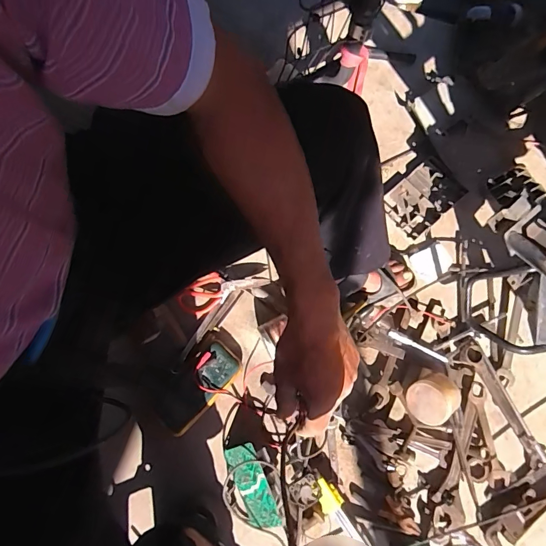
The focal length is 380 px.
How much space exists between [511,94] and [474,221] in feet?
1.08

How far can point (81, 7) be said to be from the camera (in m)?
0.23

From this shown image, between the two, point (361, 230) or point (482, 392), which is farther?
point (482, 392)

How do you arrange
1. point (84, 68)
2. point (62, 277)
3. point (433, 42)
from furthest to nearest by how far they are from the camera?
point (433, 42), point (62, 277), point (84, 68)

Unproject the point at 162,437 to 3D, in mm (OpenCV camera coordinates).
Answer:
(-227, 340, 792)

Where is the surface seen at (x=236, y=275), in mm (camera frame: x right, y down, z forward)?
(-82, 5, 861)

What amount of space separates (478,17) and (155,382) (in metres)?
1.28

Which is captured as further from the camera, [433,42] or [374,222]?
[433,42]

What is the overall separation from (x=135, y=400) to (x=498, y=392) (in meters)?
0.75

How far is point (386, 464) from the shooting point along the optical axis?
0.77m

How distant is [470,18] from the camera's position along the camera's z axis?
1.09 meters

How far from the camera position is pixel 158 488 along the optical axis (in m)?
0.76

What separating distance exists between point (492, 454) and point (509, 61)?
0.85 meters

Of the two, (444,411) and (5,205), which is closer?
(5,205)

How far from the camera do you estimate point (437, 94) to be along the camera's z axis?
100.4 cm

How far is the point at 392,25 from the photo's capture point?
3.552 ft

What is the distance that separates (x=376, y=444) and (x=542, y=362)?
419 mm

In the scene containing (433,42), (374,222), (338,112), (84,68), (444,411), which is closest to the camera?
(84,68)

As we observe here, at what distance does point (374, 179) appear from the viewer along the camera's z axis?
19.52 inches

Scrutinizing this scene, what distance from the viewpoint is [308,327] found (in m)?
0.37

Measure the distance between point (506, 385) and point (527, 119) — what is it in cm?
65.2

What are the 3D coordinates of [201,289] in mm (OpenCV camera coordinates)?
(-160, 38, 859)

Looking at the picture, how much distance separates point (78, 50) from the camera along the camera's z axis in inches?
9.65
